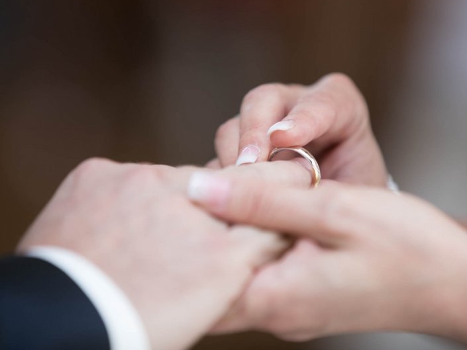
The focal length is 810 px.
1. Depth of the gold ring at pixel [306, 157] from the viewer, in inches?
13.2in
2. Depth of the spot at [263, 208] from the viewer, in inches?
11.1in
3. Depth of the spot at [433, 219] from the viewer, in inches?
11.1in
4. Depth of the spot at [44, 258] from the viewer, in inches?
10.5in
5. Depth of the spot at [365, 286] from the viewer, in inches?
10.9in
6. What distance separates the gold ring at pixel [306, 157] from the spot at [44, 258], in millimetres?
115mm
